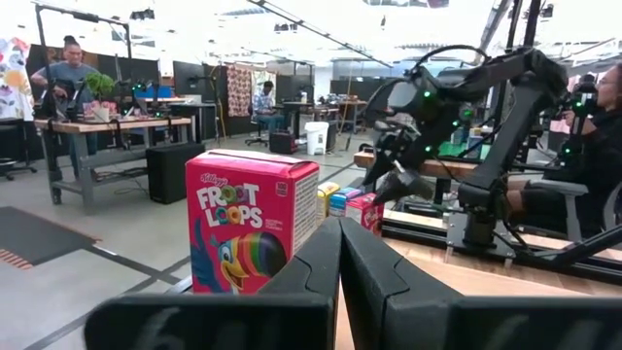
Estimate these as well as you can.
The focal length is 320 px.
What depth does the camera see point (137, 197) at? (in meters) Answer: 3.3 metres
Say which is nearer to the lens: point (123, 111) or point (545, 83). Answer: point (545, 83)
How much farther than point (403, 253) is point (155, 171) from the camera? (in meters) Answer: 2.4 metres
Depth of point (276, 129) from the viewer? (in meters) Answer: 5.1 metres
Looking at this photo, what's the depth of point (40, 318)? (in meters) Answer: 1.5 metres
